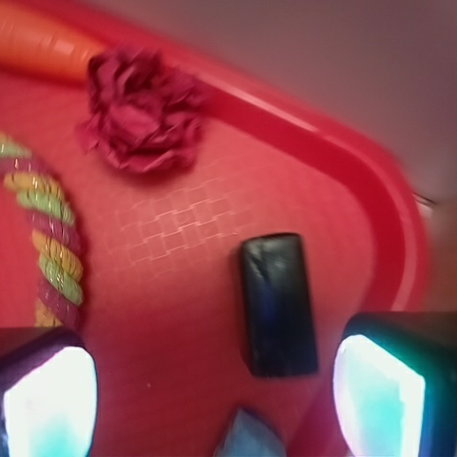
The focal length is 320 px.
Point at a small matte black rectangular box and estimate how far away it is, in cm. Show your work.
Position in the image: (273, 267)
Edge pixels: (270, 234), (285, 376)
Span in the image = √((285 - 270)² + (376 - 234)²) = 143 px
True span ≈ 4.6 cm
Depth = focal length × true span / span in the image = 320 × 4.6 / 143 = 10.3 cm
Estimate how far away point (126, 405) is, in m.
0.14
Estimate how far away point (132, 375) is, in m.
0.14
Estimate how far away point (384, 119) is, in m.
0.12
